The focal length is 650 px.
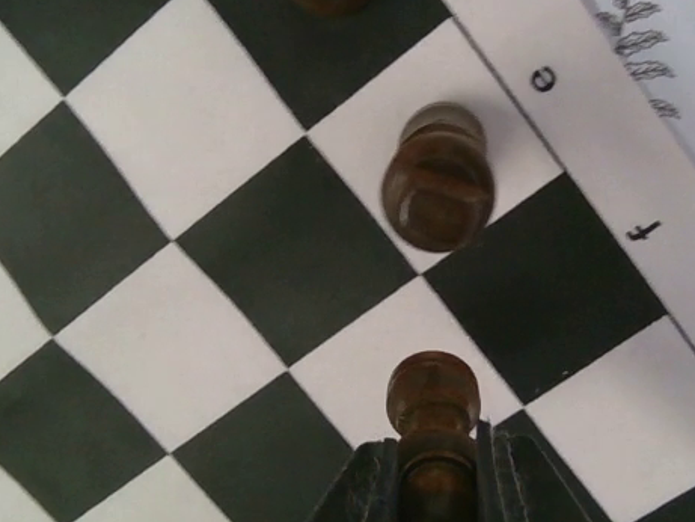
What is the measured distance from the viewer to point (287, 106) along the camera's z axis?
0.433 feet

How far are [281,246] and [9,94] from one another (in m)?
0.07

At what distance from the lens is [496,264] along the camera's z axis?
0.13 metres

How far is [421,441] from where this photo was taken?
8.7 cm

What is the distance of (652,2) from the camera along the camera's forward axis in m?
0.11

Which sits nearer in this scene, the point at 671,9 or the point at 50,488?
the point at 671,9

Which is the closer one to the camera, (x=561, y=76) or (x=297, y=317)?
(x=561, y=76)

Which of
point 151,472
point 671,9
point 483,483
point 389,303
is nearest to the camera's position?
point 483,483

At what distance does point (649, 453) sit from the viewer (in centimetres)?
13.4

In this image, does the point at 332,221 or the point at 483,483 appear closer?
the point at 483,483

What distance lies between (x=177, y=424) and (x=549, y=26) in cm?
11.9

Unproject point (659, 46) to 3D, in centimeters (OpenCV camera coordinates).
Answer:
(6.0, -4.1, 11.6)

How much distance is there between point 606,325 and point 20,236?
0.421ft

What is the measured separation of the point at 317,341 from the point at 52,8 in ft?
0.28

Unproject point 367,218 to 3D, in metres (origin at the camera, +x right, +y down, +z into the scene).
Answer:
(0.004, -0.009, 0.134)

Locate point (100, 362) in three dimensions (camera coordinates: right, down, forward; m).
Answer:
(-0.055, 0.023, 0.155)

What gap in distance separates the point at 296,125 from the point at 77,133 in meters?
0.05

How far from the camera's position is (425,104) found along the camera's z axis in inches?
4.96

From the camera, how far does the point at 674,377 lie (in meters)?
0.13

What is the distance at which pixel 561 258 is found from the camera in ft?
0.42

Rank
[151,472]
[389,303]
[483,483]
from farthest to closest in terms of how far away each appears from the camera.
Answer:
1. [151,472]
2. [389,303]
3. [483,483]

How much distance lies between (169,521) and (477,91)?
0.12 m

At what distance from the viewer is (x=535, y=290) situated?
131 millimetres
